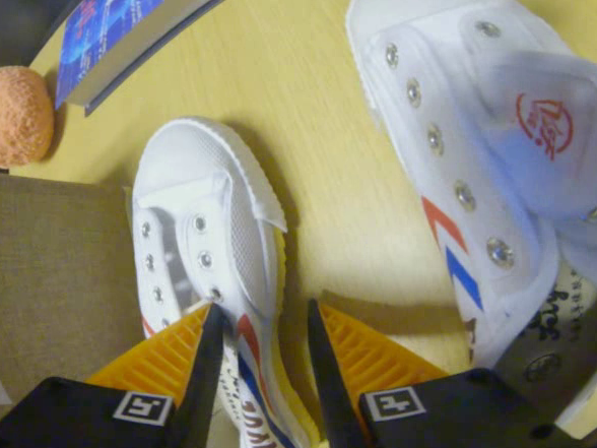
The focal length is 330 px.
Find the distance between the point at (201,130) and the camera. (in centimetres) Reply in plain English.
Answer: From where the picture was taken, the point at (201,130) is about 14.7 centimetres away.
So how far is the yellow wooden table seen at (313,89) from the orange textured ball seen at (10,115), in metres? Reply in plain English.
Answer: As the crow flies, the yellow wooden table seen at (313,89) to the orange textured ball seen at (10,115) is 0.322 metres.
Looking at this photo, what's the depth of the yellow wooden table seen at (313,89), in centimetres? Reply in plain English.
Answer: The depth of the yellow wooden table seen at (313,89) is 16.6 centimetres.
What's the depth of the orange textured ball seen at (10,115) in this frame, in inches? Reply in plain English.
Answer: Measured from the camera, the orange textured ball seen at (10,115) is 9.3 inches away.
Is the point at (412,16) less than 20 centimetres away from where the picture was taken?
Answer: yes
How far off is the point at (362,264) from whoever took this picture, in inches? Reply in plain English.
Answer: Relative to the camera, the point at (362,264) sits at a depth of 5.9 inches.
